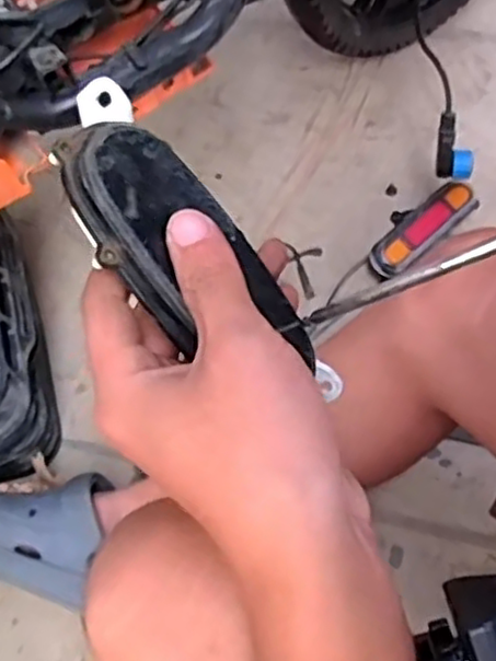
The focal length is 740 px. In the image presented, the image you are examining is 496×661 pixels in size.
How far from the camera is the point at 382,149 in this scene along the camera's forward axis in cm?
88.3

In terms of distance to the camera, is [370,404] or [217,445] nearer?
[217,445]

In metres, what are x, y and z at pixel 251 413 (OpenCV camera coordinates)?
(0.001, 0.025, 0.220)

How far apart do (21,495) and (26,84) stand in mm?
339

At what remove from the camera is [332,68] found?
0.93 m

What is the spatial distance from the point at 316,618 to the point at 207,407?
0.07m

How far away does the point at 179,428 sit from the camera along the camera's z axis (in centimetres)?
22.7

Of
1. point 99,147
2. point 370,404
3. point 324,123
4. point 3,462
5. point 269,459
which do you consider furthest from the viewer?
point 324,123

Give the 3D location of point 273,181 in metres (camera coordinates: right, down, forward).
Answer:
(0.030, -0.174, 0.866)

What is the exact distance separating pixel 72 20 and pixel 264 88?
1.065 feet

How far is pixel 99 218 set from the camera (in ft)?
0.84

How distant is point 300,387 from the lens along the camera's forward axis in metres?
0.23

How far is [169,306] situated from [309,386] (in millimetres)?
62

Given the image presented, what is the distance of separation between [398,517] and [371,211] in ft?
1.15

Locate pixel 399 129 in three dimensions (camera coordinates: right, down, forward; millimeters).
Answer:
(182, -242, 889)

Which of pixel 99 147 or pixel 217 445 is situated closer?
pixel 217 445

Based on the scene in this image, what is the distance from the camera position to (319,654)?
208mm

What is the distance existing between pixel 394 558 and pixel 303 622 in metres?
0.51

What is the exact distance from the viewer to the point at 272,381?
225 mm

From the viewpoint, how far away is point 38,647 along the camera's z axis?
68.3 cm

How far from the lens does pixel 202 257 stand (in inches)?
10.03

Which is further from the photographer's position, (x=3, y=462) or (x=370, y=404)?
(x=3, y=462)

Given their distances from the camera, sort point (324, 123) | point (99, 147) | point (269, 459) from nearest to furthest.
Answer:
point (269, 459) < point (99, 147) < point (324, 123)
